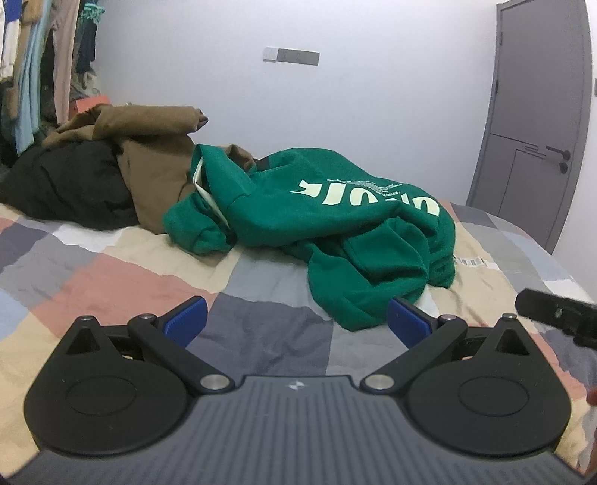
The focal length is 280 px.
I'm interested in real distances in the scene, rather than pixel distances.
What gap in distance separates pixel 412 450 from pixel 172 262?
0.452 metres

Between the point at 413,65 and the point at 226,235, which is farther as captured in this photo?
the point at 413,65

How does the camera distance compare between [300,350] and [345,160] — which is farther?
[345,160]

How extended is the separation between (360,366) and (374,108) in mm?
1749

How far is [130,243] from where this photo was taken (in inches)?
17.68

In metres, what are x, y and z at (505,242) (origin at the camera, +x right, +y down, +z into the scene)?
(0.604, 0.010, 0.674)

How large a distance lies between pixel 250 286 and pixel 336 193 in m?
0.290

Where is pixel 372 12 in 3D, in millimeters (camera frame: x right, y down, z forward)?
(477, -1499, 1369)

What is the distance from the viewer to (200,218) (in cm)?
44.6

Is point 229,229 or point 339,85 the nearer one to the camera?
point 229,229

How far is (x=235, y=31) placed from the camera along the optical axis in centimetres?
145.5

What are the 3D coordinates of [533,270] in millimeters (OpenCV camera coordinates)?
(629, 85, 565)

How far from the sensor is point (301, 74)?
5.221 feet

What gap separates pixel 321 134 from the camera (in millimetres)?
1759

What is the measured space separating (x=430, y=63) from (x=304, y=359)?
1994mm

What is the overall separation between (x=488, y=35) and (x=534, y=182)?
122.2 cm

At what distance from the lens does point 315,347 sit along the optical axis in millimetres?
316

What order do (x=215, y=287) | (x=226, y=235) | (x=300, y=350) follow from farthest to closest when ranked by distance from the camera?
1. (x=226, y=235)
2. (x=215, y=287)
3. (x=300, y=350)

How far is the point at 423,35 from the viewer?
1412 millimetres

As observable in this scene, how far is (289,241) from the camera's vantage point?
45.6cm

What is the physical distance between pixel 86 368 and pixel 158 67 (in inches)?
84.82

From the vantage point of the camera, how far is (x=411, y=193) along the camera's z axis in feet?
2.162

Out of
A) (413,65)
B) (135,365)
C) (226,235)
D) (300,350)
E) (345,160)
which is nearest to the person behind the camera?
(135,365)
